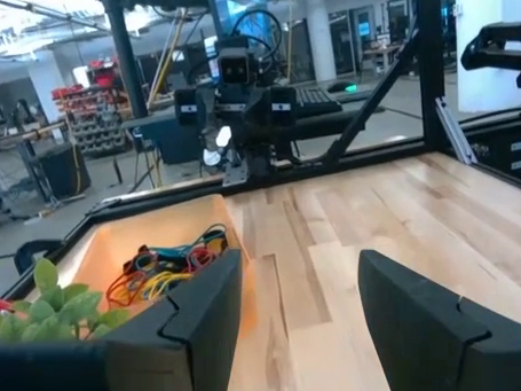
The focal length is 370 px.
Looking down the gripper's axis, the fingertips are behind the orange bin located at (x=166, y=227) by thirty-three centimetres.
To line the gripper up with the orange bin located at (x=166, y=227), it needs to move fourteen centimetres to the left.
